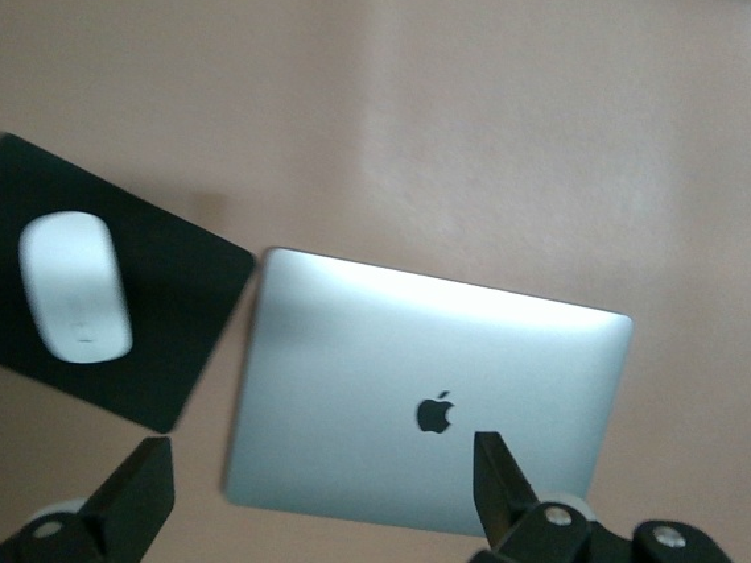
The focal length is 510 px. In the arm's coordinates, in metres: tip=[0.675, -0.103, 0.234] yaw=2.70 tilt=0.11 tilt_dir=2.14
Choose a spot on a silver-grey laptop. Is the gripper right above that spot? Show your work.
Silver-grey laptop: at (378, 368)
Where the gripper would land: (317, 290)
Gap right in the image ~ 0.046 m
Gap up in the image ~ -0.065 m
Image right, in the arm's axes = (cos(yaw), sin(yaw)) = (cos(2.70), sin(2.70)) = (-0.904, 0.427)
Image up, in the arm's axes = (-sin(yaw), cos(yaw)) = (-0.427, -0.904)
Move = gap right * image right + gap up * image up = 0.046 * (-0.904, 0.427) + (-0.065) * (-0.427, -0.904) = (-0.014, 0.078) m
New position = tip + move = (0.675, -0.103) + (-0.014, 0.078) = (0.661, -0.025) m
Distance to move = sqrt((-0.014)**2 + 0.078**2) = 0.079 m
Lined up (within 0.02 m)? 0.079 >= 0.02, so no
